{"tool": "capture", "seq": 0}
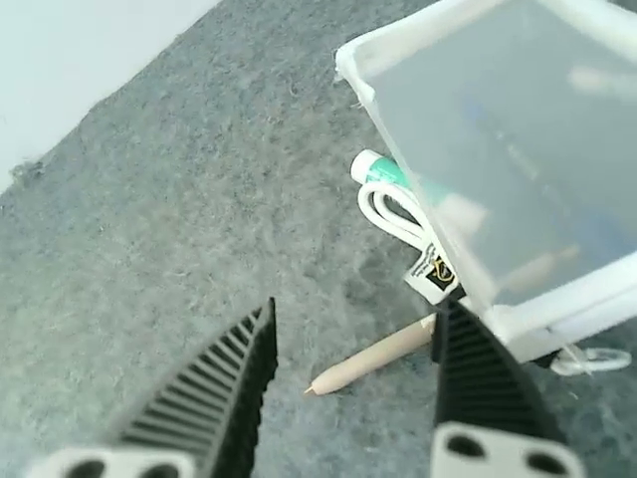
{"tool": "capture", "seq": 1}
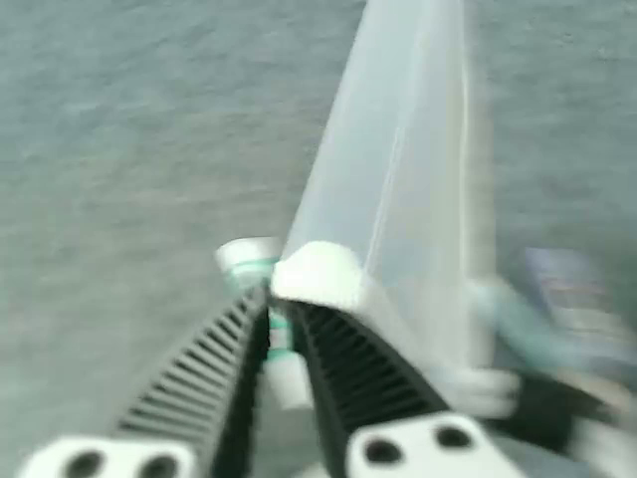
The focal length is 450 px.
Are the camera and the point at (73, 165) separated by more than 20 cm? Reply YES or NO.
YES.
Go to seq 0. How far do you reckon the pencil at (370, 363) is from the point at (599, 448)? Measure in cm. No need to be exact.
10 cm.
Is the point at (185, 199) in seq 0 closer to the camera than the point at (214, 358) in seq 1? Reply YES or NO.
NO.
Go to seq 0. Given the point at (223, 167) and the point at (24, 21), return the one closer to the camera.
The point at (223, 167).
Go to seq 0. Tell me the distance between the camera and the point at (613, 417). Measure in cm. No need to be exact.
18 cm.
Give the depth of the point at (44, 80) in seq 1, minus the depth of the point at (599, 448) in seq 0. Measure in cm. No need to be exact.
11 cm.
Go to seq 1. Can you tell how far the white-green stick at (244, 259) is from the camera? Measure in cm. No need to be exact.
24 cm.
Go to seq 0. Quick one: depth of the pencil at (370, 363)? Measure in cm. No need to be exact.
22 cm.
